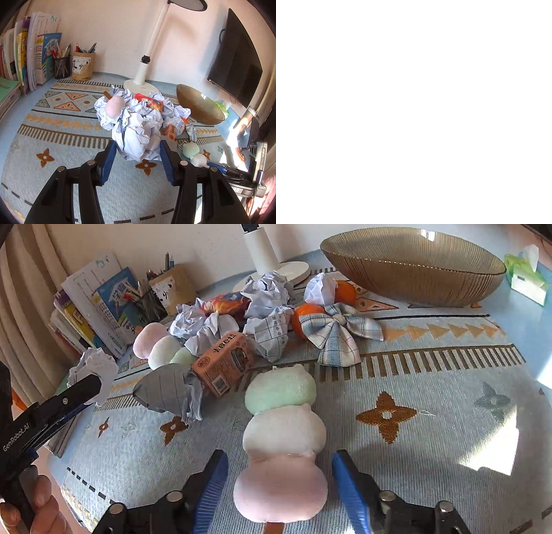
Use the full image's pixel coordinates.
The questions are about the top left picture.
For pixel x=170, y=31 versus pixel x=191, y=132, the deeper object is pixel x=170, y=31.
Looking through the camera, the crumpled white paper ball at pixel x=138, y=137 is about 4.2 inches away.
As far as I can tell, the snack packet at pixel x=150, y=101 is 10.8 inches from the camera.
The photo places pixel x=121, y=88 at a depth of 16.5 inches.
Pixel x=139, y=195 sits 5.6 inches from the camera.
Measured point to point, the crumpled white paper ball at pixel x=138, y=137 and pixel x=191, y=132 are 9.5 inches apart.
Pixel x=109, y=46 has a depth from the camera of 15.4 inches.
